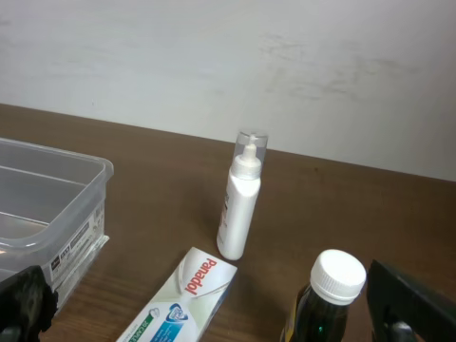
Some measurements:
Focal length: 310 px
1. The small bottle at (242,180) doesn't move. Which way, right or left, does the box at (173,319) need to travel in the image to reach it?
Right.
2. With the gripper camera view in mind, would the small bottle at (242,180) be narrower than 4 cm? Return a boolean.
True
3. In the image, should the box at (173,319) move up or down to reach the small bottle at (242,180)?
Up.
